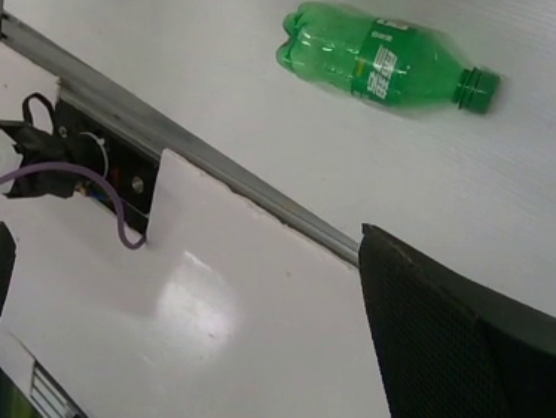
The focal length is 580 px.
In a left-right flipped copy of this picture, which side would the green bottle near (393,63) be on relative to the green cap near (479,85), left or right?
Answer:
Right.
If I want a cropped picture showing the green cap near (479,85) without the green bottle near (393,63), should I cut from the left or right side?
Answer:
Left.
